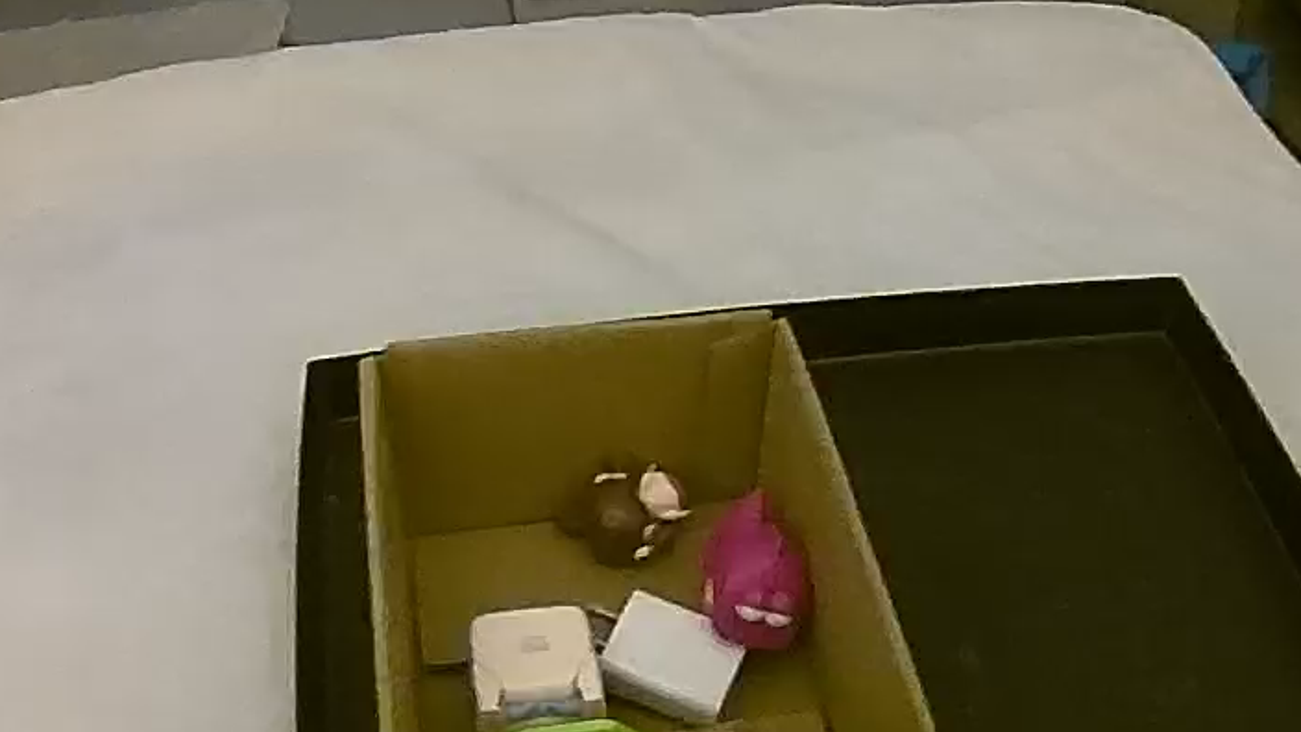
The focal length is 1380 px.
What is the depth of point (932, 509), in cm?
53.3
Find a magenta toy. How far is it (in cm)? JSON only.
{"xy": [762, 577], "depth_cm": 45.7}
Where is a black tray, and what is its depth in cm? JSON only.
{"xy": [1104, 660], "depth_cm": 48.7}
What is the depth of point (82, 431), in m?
0.561
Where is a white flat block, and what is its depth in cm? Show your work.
Location: (673, 657)
Opposite edges: (611, 634), (733, 686)
Span in pixels = √((733 - 611)² + (686 - 634)²) = 133 px
Real span ≈ 4.4 cm
Depth = focal length × real span / span in pixels = 1380 × 4.4 / 133 = 45.7 cm
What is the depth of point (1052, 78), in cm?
79.1
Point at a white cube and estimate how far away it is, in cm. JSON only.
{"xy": [534, 660], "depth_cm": 42.4}
